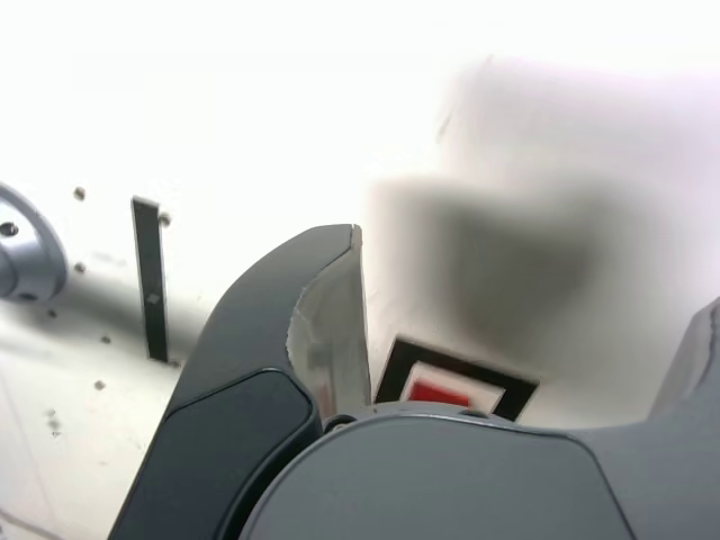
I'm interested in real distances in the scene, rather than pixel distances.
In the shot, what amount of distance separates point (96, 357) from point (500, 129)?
375 millimetres

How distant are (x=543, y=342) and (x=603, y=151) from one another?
0.382 feet

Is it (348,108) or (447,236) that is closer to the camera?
(348,108)

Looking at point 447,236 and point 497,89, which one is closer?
point 497,89

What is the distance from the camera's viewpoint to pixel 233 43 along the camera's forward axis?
22.0 cm

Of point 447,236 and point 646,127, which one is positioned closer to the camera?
point 646,127

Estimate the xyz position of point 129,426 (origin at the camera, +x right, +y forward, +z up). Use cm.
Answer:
(-22.3, 42.9, -15.4)

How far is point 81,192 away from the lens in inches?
11.60

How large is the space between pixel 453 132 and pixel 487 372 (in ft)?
0.52

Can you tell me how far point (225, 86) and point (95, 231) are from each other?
0.510 feet

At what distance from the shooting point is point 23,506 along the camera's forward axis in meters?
0.60

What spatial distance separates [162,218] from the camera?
11.36 inches

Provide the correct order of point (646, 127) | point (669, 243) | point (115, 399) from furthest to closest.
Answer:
point (115, 399) > point (669, 243) > point (646, 127)

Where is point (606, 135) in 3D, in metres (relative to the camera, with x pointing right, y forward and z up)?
(0.115, 0.200, 0.062)

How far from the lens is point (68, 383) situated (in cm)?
41.7

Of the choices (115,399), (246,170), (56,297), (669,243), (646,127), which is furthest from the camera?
(115,399)

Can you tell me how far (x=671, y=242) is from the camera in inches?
8.53

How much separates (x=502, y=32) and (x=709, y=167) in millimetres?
112

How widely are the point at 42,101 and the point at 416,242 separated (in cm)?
24.3

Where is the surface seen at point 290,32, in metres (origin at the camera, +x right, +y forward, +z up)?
(-0.032, 0.211, 0.115)

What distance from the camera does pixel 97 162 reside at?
0.914 ft

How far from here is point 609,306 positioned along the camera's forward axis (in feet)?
0.79

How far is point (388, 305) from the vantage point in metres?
0.28
